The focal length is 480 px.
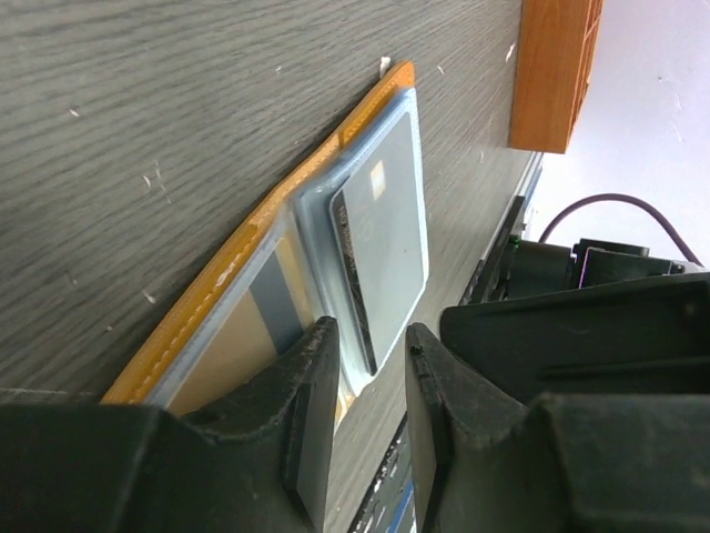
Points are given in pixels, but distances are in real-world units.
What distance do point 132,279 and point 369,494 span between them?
202 mm

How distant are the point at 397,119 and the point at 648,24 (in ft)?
1.868

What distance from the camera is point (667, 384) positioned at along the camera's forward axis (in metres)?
0.127

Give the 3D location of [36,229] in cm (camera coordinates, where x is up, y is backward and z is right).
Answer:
(0.5, -7.2, -4.7)

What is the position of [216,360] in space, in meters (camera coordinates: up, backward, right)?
(-0.020, -0.102, -0.029)

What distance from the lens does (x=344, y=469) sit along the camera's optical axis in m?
0.204

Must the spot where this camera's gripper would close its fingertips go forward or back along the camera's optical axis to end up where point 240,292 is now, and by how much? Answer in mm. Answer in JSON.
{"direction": "back", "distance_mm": 44}

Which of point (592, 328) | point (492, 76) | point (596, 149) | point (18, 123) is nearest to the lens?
point (18, 123)

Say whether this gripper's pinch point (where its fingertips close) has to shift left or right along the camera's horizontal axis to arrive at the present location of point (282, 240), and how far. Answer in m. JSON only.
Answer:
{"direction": "left", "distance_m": 0.023}

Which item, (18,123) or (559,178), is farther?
(559,178)

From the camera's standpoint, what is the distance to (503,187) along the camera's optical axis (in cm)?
43.9

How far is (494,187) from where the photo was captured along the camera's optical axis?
40.0cm

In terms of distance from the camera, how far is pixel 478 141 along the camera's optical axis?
31.8 cm

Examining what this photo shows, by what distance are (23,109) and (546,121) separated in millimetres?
401

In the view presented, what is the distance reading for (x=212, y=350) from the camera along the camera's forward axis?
10.0 centimetres

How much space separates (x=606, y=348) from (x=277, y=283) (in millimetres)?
96

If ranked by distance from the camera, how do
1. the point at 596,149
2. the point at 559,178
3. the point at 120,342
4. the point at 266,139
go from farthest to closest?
the point at 559,178, the point at 596,149, the point at 266,139, the point at 120,342

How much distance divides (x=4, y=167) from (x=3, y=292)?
0.018m

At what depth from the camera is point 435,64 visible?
213mm

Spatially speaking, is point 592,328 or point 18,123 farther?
point 592,328

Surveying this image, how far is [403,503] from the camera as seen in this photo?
0.307 metres

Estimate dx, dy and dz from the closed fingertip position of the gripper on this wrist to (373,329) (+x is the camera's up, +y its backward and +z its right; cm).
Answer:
(-0.4, -2.4, 0.2)

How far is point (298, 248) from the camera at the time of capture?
129 millimetres

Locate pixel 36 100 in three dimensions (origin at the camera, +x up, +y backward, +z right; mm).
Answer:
(23, -69, -45)

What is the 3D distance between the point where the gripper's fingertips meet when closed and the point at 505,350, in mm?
43

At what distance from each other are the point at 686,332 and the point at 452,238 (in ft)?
0.590
